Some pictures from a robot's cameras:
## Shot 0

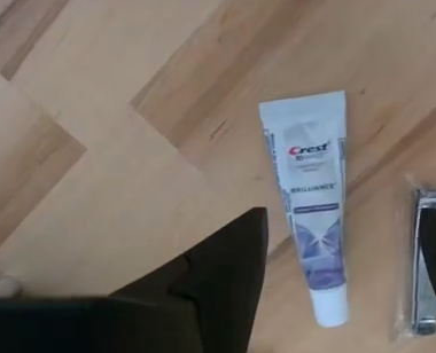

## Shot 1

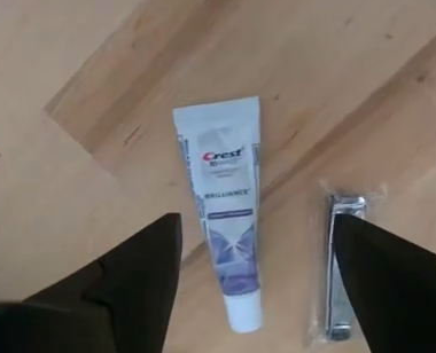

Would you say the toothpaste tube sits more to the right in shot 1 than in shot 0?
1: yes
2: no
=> 2: no
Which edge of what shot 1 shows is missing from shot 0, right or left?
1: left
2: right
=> 2: right
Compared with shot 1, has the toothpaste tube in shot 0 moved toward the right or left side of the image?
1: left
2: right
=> 2: right
